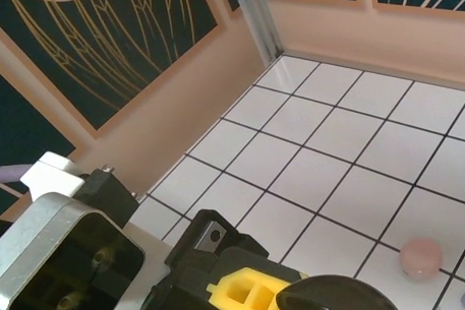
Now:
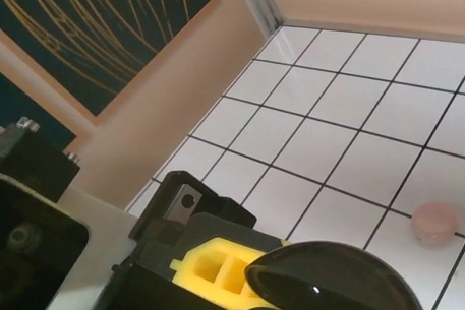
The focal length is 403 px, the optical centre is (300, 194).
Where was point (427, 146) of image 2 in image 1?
[417, 185]
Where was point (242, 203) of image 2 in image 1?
[236, 226]
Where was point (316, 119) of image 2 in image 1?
[312, 149]
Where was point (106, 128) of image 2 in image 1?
[105, 142]
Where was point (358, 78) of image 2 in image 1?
[354, 113]
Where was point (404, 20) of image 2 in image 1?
[400, 62]
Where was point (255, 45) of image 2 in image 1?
[256, 71]
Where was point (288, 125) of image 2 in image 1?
[284, 153]
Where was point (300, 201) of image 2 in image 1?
[294, 228]
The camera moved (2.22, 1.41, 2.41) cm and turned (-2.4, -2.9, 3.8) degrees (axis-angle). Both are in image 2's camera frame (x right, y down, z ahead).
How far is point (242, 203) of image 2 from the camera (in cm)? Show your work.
Match in image 1: (236, 226)
Lens distortion: small
With the camera's turn undone = (236, 226) rotated by (2.4, 2.9, -3.8) degrees = (259, 212)
Disparity in x = 259 - 242 = 17 px
Pixels from centre = 259 - 300 = -41 px
Depth = (focal length · move right - pixels from centre · move ahead) / disparity = (403 · 2.22 - (-41) · 2.41) / 17 = (894.66 - (-98.81)) / 17 = 993.47 / 17 = 58.4 cm
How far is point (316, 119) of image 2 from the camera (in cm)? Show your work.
Match in image 1: (312, 149)
Lens distortion: small
With the camera's turn undone = (312, 149) rotated by (2.4, 2.9, -3.8) degrees = (329, 130)
Disparity in x = 329 - 316 = 13 px
Pixels from centre = 329 - 300 = 29 px
Depth = (focal length · move right - pixels from centre · move ahead) / disparity = (403 · 2.22 - 29 · 2.41) / 13 = (894.66 - 69.89) / 13 = 824.77 / 13 = 63.4 cm
